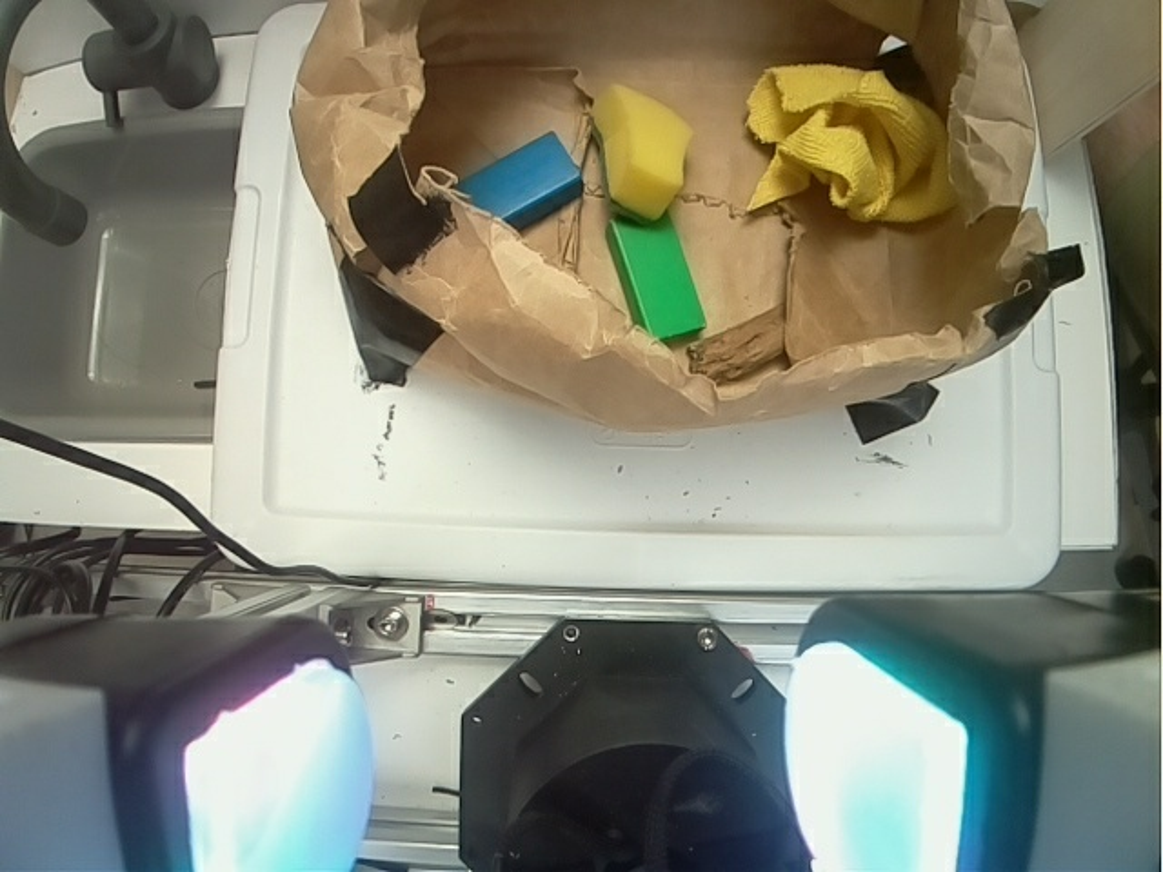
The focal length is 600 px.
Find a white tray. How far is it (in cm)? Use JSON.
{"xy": [547, 493], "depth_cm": 27.7}
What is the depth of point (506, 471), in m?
0.28
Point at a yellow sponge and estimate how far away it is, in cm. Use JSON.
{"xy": [646, 149], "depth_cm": 24.8}
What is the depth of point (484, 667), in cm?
27.9
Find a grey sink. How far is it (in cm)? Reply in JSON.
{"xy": [109, 293], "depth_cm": 32.6}
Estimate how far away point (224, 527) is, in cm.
28.2
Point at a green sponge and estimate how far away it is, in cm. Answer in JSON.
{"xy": [656, 277], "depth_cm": 26.8}
